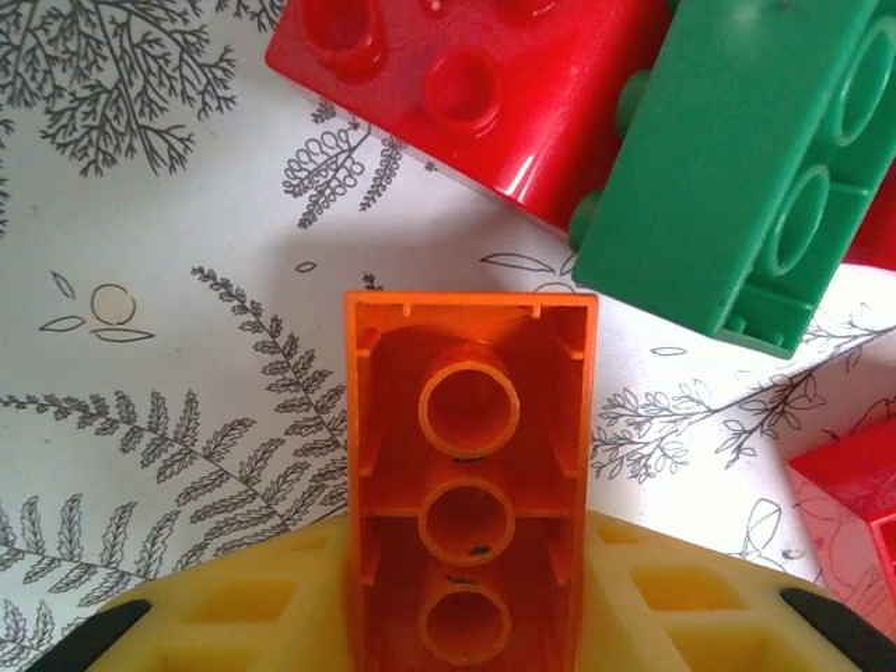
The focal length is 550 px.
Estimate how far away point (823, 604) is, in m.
0.06
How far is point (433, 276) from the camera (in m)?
0.09
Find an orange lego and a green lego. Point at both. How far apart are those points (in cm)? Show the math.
Orange lego: at (471, 384), depth ≈ 8.1 cm
Green lego: at (723, 223), depth ≈ 5.7 cm
Difference in the image plane ≈ 3.2 cm
Depth difference = 8.1 - 5.7 = 2.4 cm
Straight-line distance = √(difference in the image plane² + depth difference²) = √(3.2² + 2.4²) = 4.0 cm
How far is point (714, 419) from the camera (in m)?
0.09
